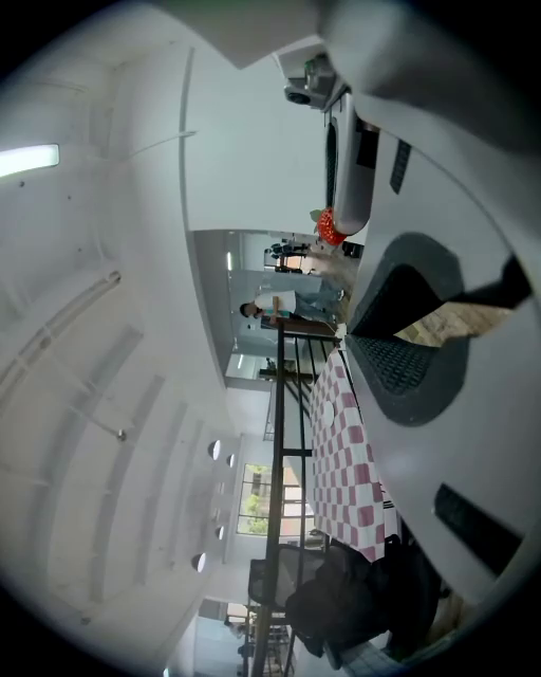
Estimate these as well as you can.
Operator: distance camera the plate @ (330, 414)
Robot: 0.85 m
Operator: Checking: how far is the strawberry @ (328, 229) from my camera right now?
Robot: 0.11 m
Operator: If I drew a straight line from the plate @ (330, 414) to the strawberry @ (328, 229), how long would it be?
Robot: 0.96 m
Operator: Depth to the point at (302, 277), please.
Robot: 3.72 m
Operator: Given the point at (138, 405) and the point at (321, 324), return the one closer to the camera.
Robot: the point at (321, 324)
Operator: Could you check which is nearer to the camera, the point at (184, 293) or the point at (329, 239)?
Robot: the point at (329, 239)
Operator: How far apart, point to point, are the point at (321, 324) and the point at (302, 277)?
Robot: 1.90 m
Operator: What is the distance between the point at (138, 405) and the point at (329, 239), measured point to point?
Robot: 4.11 m
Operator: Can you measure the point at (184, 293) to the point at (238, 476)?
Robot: 6.79 m
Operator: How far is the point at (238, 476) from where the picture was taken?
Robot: 5.03 m
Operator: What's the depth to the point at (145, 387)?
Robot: 2.92 m
